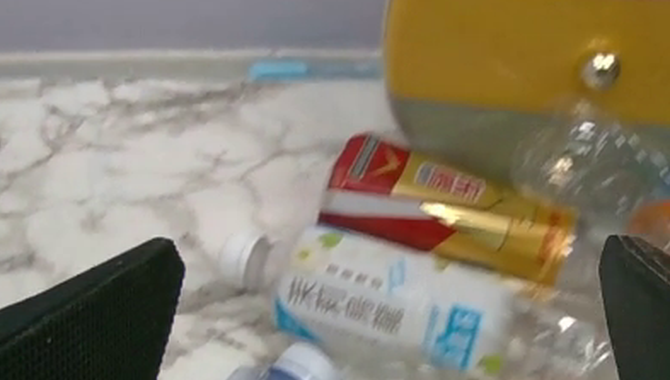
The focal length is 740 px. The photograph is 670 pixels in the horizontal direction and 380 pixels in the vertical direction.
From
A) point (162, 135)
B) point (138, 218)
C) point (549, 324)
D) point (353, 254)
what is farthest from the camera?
point (162, 135)

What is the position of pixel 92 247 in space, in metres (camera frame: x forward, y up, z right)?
(0.456, -0.034, -0.141)

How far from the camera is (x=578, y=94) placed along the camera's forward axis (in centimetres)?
39.9

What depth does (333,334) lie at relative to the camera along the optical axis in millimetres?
375

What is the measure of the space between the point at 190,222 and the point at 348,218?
11.6 cm

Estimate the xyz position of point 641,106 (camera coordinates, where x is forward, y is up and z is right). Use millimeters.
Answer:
(404, 48, 176)

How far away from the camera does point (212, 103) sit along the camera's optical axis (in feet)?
1.809

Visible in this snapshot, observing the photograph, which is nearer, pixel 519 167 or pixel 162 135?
pixel 519 167

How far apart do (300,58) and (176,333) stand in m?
0.257

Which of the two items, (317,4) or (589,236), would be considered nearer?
(589,236)

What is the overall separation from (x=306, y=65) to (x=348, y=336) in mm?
275

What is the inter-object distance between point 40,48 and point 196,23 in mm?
120

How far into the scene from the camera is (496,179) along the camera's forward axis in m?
0.441

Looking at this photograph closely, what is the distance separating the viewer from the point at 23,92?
54.8 cm

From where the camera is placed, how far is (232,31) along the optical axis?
58.4 centimetres

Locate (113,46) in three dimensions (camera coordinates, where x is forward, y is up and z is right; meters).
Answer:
(0.588, 0.111, -0.168)

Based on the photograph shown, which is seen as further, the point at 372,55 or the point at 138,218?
the point at 372,55

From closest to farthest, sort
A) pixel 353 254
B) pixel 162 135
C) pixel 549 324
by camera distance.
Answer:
pixel 549 324 < pixel 353 254 < pixel 162 135

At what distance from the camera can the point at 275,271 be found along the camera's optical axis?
1.304 ft

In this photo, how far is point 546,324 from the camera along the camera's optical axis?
357 mm

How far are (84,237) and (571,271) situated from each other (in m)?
0.286

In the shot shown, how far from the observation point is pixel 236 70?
578 mm

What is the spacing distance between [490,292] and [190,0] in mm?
331
